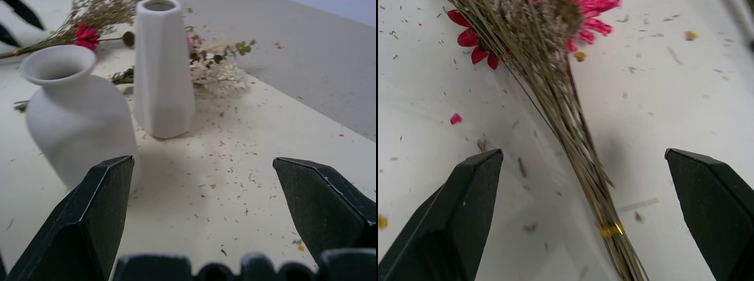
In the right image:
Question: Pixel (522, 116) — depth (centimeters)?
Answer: About 15.1cm from the camera.

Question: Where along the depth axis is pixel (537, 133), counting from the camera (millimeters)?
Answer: 149mm from the camera.

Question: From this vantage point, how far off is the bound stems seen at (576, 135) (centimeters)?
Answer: 13.3cm, roughly.

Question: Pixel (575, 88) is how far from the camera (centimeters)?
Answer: Estimated at 13.9cm.

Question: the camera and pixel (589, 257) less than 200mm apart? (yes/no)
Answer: Yes

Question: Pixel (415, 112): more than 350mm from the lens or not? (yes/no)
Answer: No

